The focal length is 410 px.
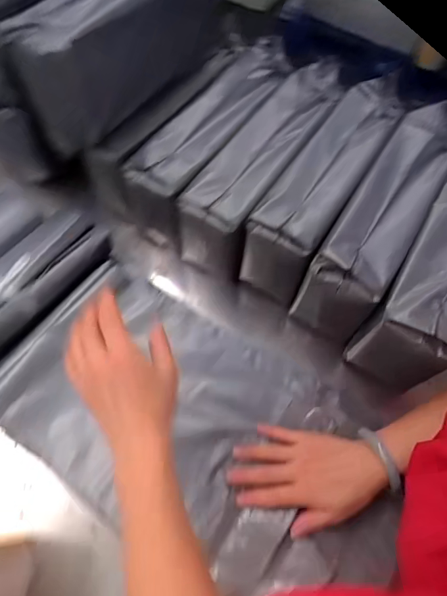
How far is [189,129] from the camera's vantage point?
551 millimetres

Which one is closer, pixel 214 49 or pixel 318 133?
pixel 318 133

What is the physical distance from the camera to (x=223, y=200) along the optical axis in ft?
1.633

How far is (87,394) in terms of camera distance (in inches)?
13.16

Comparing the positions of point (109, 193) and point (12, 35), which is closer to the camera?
point (12, 35)

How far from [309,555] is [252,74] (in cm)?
63.8

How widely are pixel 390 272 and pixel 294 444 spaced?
0.720 ft

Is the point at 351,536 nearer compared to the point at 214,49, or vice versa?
the point at 351,536

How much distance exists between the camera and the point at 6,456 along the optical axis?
49.9 cm

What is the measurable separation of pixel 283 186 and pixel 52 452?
16.30 inches

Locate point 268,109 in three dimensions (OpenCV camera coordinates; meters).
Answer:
(0.064, -0.270, 0.590)

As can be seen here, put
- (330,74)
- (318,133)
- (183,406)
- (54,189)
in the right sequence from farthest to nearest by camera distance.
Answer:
(54,189)
(330,74)
(318,133)
(183,406)

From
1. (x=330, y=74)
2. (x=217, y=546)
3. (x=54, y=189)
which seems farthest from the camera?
(x=54, y=189)

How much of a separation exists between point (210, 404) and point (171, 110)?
0.410 meters

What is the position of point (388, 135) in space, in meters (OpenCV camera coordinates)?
(0.227, -0.225, 0.570)

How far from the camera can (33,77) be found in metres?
0.486

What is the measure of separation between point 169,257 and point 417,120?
15.94 inches

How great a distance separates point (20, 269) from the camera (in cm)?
52.2

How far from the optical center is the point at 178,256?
0.637 m

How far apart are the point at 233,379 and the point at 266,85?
43.6cm

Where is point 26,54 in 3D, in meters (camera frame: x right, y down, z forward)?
(-0.216, -0.267, 0.453)

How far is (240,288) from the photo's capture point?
1.961 feet

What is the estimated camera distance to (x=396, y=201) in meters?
0.507
